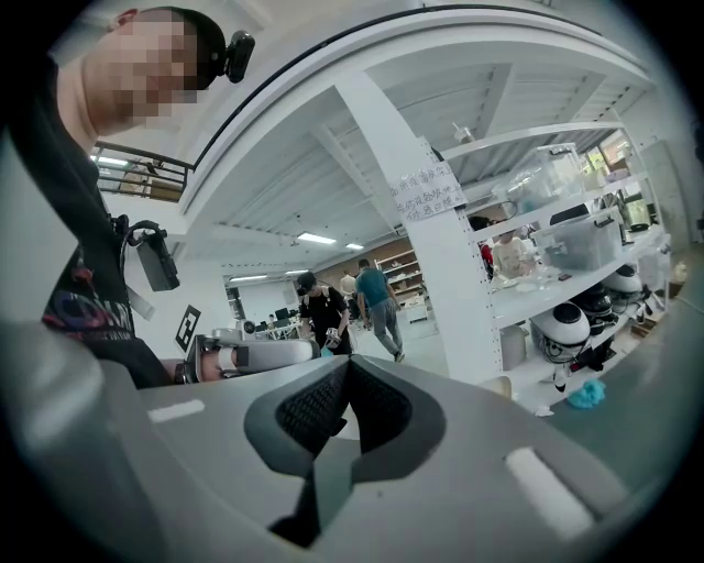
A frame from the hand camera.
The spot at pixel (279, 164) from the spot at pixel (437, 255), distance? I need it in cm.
191.9 centimetres
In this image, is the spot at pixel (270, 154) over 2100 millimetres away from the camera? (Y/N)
N
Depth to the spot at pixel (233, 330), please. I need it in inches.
6.9 inches
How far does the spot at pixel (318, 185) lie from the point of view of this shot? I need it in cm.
224.1 centimetres
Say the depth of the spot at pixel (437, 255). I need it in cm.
63.7 centimetres
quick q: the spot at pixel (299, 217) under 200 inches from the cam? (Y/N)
Y
